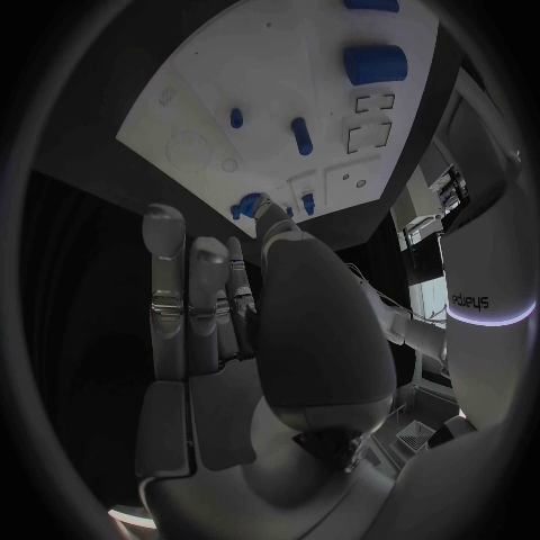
Looking through the camera, point (181, 209) is about eleven inches away.
The distance between the lens and point (275, 174) is nine inches.
From the viewpoint, point (399, 264) is farther than point (179, 204) by approximately thirty-eight inches.
In camera coordinates, point (341, 134) has a depth of seven inches.
